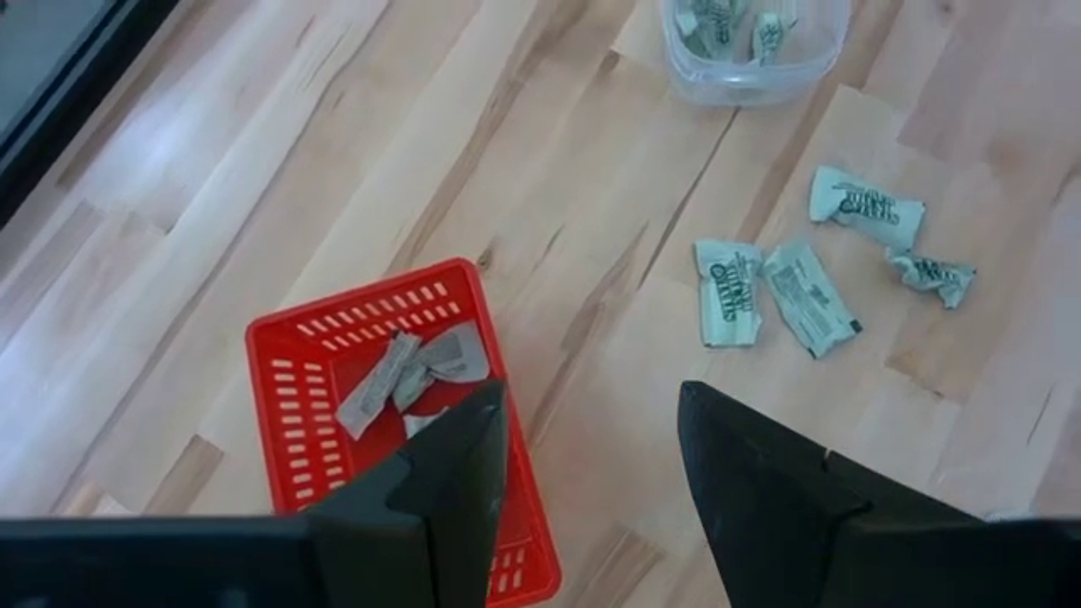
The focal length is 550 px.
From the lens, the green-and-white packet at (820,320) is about 0.289 meters away.
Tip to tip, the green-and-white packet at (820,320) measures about 0.060 meters.
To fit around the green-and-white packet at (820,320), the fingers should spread 0.033 meters.
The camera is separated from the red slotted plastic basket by 0.285 meters.
